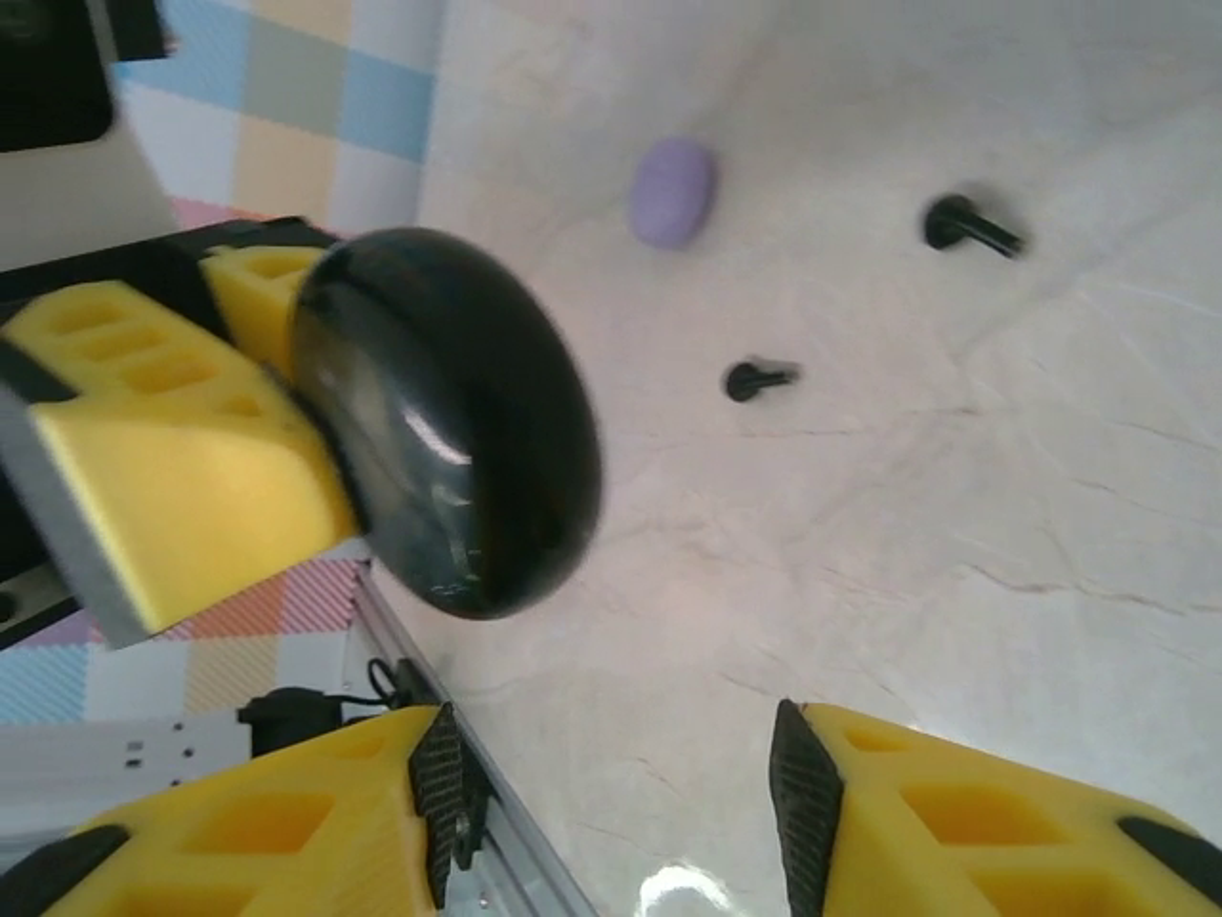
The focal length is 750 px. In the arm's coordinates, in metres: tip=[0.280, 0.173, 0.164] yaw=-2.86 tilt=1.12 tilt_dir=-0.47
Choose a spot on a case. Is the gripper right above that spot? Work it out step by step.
Case: pixel (449, 423)
Where the gripper would land: (1163, 676)
Offset right in the picture ≈ 0.013 m (measured in the arm's xy plane; from this camera angle, the point appears left of the landing spot)
Offset up in the picture ≈ 0.035 m
Picture right, in the arm's axes = (cos(yaw), sin(yaw)) = (cos(-2.86), sin(-2.86)) = (-0.961, -0.278)
Picture up, in the arm's axes = (-sin(yaw), cos(yaw)) = (0.278, -0.961)
Move = offset right · picture right + offset up · picture up = 0.013 · (-0.961, -0.278) + 0.035 · (0.278, -0.961) = (-0.003, -0.037) m
New position = tip + move = (0.280, 0.173) + (-0.003, -0.037) = (0.277, 0.136) m
Length of the move = √((-0.003)² + (-0.037)²) = 0.037 m
Lined up (within 0.02 m)? 0.037 ≥ 0.02, so no
